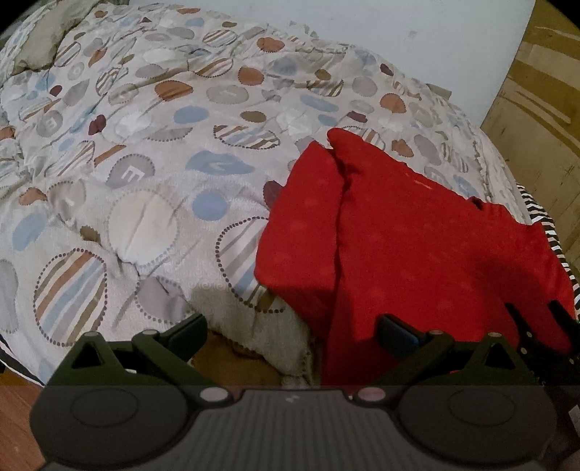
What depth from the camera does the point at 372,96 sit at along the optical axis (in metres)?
0.46

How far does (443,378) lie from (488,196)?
0.51 m

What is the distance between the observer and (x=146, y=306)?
0.16m

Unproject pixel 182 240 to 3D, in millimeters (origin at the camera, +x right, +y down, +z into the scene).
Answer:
(-85, -8, 196)

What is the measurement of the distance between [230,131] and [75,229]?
0.680 ft

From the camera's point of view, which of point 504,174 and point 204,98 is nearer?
point 204,98

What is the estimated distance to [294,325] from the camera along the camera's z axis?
17.9 centimetres

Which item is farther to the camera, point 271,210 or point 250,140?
point 250,140

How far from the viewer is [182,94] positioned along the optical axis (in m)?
0.33

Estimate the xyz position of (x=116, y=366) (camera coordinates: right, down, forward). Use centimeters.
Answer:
(-5.4, 3.5, 6.4)

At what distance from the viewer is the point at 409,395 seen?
0.05 meters

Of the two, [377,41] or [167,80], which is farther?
[377,41]

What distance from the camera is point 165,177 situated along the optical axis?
22.3 cm

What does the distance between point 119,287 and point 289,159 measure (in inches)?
8.38

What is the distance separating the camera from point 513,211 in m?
0.41

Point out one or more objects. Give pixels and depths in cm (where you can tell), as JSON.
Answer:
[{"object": "quilt", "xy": [152, 174], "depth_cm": 22.7}, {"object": "red garment", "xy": [417, 246]}]

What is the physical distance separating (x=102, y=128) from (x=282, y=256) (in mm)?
324

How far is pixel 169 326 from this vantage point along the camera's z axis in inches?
6.11
